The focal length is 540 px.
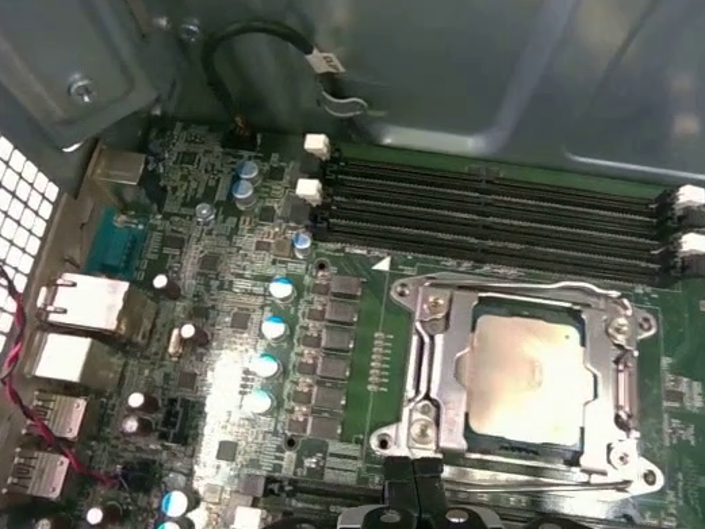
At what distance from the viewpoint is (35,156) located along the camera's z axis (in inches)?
6.50

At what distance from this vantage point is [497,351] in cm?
18.9

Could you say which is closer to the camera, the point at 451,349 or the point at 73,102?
the point at 73,102

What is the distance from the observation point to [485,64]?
181mm

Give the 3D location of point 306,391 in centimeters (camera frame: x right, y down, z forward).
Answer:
(-1.6, 4.5, 19.1)

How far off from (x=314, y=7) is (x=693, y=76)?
0.403ft

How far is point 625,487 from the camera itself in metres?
0.178

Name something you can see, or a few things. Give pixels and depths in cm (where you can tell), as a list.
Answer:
- green motherboard (219, 337): 19.9 cm
- thin wire lever (516, 287)
- cpu cover (620, 375): 18.8 cm

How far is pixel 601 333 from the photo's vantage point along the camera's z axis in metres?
0.193

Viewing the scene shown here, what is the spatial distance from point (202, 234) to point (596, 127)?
15.6 cm

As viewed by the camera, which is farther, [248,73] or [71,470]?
[248,73]

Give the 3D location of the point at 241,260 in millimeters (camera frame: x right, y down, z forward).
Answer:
(-43, -1, 210)

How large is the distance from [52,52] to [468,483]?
17.9 cm

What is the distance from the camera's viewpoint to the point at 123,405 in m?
0.190

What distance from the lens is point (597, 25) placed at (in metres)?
0.155

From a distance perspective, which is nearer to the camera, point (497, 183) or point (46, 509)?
point (46, 509)

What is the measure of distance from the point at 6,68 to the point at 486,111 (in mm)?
153

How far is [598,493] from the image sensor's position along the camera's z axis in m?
0.178
